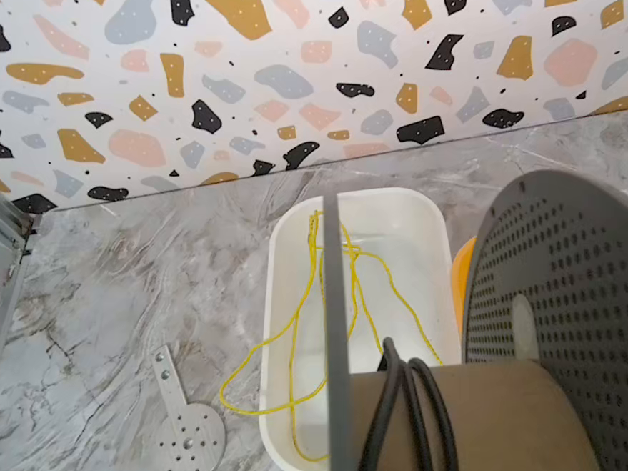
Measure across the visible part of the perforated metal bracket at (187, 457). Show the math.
Actual span ≈ 5.0 cm
Opposite edges: (166, 460), (222, 454)
Span in pixels = sqrt((222 - 166)^2 + (460 - 454)^2) = 56 px
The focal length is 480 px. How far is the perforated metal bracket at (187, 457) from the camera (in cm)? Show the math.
Depth = focal length * actual span / span in pixels = 480 * 5.0 / 56 = 42.9 cm
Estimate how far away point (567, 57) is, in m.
0.527
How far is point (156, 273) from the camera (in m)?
0.532
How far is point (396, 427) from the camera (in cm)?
11.9
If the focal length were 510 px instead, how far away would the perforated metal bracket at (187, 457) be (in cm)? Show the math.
Depth = focal length * actual span / span in pixels = 510 * 5.0 / 56 = 45.5 cm
